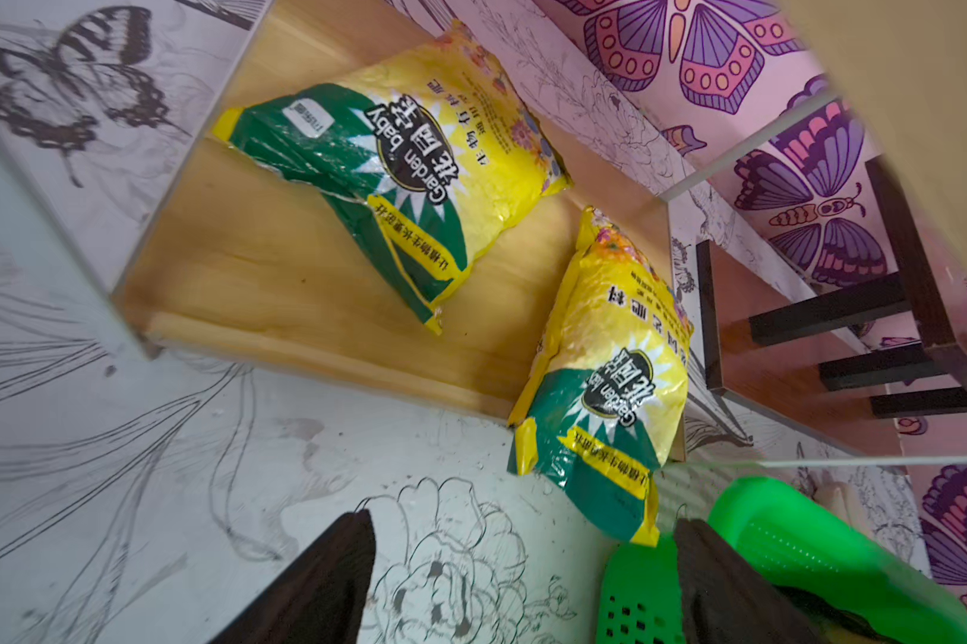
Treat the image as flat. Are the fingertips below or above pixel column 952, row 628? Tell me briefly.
In the image, the fingertips are above pixel column 952, row 628.

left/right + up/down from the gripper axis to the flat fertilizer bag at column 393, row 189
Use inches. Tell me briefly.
About 2.2 inches left and 2.2 inches up.

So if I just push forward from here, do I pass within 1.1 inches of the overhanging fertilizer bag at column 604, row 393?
no

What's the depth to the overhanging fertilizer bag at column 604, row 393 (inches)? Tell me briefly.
It's about 7.1 inches away.

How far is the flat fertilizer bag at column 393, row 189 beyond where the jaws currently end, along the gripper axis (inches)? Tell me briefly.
4.3 inches.

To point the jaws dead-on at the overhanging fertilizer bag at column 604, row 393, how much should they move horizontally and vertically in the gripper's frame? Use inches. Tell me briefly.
You'd move 1.4 inches right and 1.0 inches down.

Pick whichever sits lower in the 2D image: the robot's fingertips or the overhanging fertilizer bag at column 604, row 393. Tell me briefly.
In the 2D image, the robot's fingertips appear lower than the overhanging fertilizer bag at column 604, row 393.

